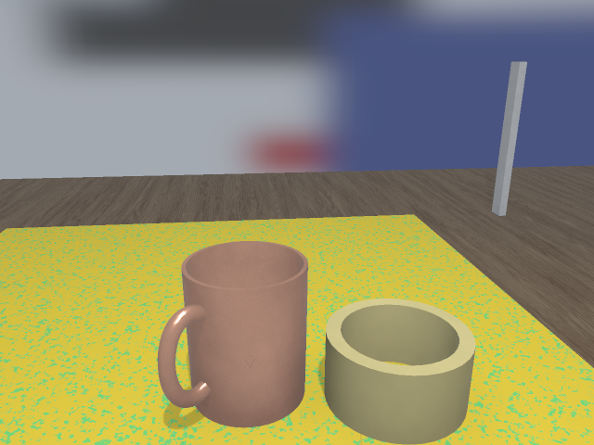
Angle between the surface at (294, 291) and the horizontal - 90 degrees
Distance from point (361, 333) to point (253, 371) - 3.9 inches
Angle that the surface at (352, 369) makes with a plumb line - 0 degrees
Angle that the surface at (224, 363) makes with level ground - 89 degrees
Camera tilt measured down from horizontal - 18 degrees
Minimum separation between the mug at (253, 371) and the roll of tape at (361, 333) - 0.5 inches
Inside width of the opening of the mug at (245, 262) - 2.9 inches
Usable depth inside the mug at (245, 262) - 3.6 inches
